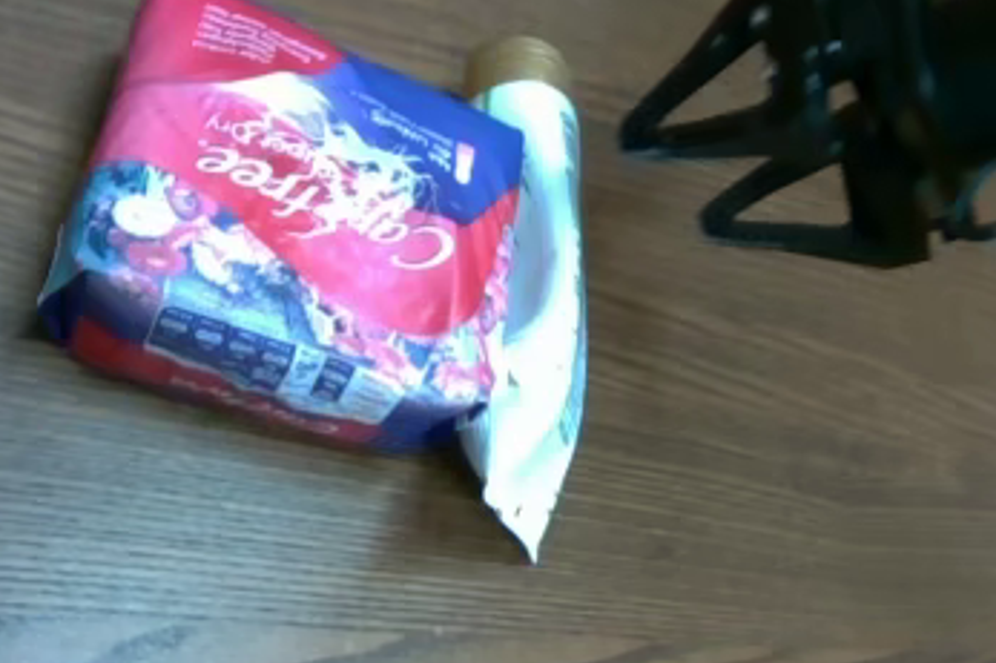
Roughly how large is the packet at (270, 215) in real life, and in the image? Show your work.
Physical size ≈ 12.8 cm
Edge pixels: (95, 154), (507, 299)
Apparent size = √((507 − 95)² + (299 − 154)²) = 437 px
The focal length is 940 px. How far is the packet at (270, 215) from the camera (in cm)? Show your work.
Depth = focal length × physical size / apparent size = 940 × 12.8 / 437 = 27.5 cm
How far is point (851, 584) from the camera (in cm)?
45.2
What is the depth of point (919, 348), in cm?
55.7
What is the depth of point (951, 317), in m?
0.595
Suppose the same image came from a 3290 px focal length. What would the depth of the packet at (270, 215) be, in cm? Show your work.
Depth = focal length × physical size / apparent size = 3290 × 12.8 / 437 = 96.4 cm
